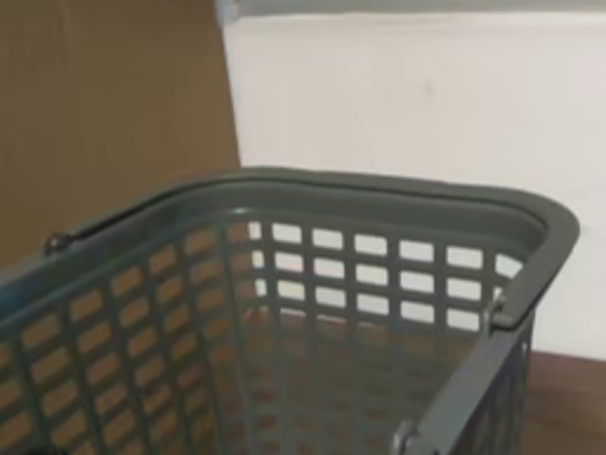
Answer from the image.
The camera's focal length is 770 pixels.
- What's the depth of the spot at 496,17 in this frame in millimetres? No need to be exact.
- 720 millimetres
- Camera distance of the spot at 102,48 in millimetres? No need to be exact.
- 701 millimetres
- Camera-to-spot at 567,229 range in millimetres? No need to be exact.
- 420 millimetres
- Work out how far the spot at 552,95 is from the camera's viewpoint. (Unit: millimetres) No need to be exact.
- 719 millimetres
